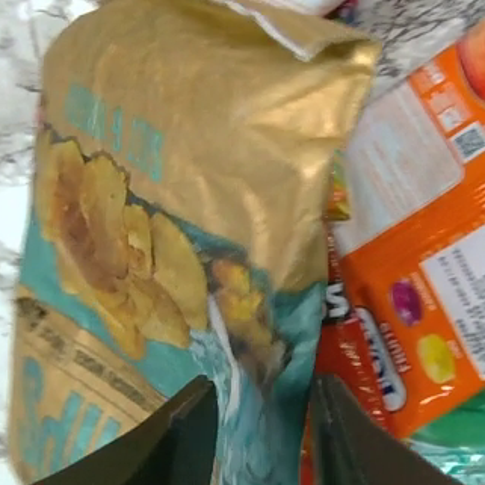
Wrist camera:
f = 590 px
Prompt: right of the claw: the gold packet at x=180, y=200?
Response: nope

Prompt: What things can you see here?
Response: several food packets or wrappers, dark gripper fingers, a pale mottled surface

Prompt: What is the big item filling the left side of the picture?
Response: a crumpled snack packet

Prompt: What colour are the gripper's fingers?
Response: black

